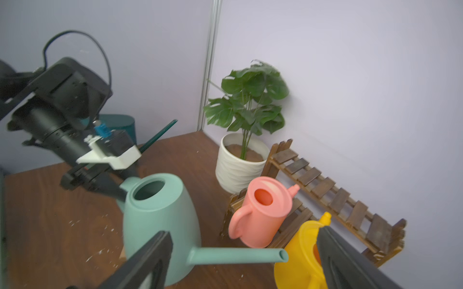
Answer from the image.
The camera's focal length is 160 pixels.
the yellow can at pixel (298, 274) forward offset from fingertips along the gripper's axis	83mm.
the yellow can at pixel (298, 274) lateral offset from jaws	91mm right.
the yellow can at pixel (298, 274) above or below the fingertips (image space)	Below.
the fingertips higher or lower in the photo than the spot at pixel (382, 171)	Lower.
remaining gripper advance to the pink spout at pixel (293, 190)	241mm.
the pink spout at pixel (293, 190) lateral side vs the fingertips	Right.
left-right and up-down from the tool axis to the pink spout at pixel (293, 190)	126mm right / 174mm down.
